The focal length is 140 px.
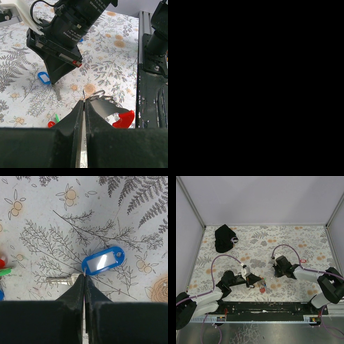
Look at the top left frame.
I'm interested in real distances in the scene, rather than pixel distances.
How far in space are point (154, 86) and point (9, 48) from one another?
1.351 ft

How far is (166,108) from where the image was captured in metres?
0.31

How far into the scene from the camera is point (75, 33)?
0.716ft

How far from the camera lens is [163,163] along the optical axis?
0.03m

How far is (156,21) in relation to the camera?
353 millimetres

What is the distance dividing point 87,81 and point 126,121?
7.11 inches

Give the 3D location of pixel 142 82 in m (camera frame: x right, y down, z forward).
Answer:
(0.155, -0.005, 0.358)

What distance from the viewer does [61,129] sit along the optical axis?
74mm

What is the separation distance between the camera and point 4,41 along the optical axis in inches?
15.88

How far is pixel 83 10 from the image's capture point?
198 mm

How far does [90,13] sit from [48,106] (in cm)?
19.4

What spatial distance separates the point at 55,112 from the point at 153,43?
0.34 metres

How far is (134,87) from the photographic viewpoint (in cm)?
34.5

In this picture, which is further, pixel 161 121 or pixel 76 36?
pixel 161 121

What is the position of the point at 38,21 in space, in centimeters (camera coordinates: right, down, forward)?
(-7.6, -10.4, 22.7)

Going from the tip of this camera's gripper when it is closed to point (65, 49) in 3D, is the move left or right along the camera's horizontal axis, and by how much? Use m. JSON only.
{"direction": "left", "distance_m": 0.030}

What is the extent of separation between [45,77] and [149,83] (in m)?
0.27

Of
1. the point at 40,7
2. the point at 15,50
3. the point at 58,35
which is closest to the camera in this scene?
the point at 58,35

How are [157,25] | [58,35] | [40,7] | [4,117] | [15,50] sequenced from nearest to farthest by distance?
1. [58,35]
2. [4,117]
3. [157,25]
4. [15,50]
5. [40,7]

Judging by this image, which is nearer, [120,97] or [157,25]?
[120,97]

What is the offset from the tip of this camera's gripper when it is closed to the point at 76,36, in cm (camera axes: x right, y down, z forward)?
(-1.2, -9.8, 7.4)

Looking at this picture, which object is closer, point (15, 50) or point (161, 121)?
point (161, 121)

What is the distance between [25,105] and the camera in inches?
11.22

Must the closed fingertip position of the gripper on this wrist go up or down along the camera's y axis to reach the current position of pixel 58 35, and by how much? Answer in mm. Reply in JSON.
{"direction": "up", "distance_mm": 98}

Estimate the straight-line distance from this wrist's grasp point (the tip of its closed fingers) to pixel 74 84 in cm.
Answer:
18.6

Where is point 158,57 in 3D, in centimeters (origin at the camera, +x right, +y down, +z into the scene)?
(23.1, -8.2, 41.4)

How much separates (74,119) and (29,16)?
0.575 ft
